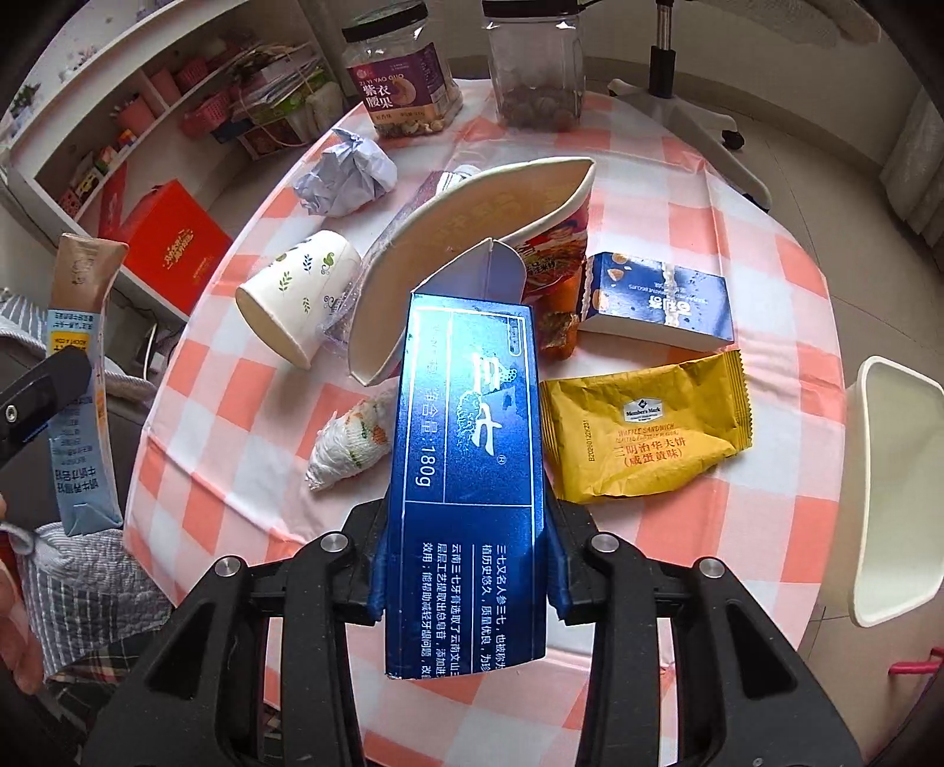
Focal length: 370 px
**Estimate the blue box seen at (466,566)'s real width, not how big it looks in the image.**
0.040 m.

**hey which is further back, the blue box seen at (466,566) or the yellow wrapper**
The yellow wrapper.

